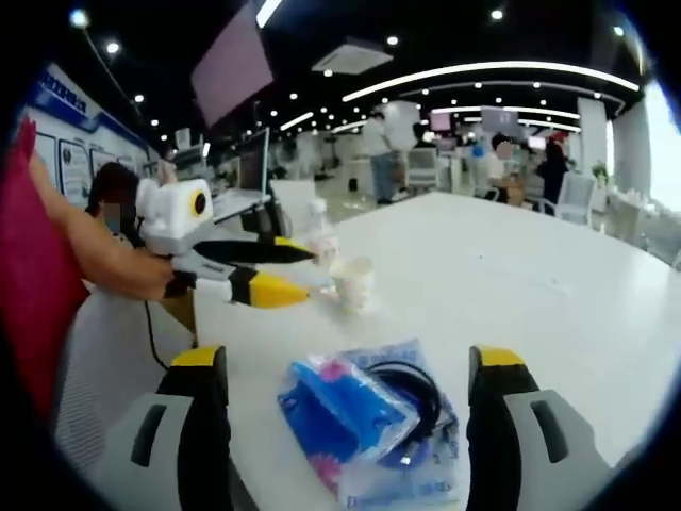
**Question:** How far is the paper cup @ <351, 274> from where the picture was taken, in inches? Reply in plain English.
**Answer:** The estimated depth of the paper cup @ <351, 274> from the camera is 14.1 inches.

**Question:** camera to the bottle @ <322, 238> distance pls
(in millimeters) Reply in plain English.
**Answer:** The bottle @ <322, 238> has a depth from the camera of 392 millimeters.

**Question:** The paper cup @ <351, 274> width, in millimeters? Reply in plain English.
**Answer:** A grasp on the paper cup @ <351, 274> requires a jaw opening of about 60 millimeters.

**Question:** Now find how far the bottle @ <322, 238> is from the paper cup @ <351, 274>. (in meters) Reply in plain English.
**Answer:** As the crow flies, the paper cup @ <351, 274> to the bottle @ <322, 238> is 0.082 meters.

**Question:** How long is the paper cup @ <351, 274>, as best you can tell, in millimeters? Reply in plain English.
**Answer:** Measured along its longest side, the paper cup @ <351, 274> is about 87 millimeters.

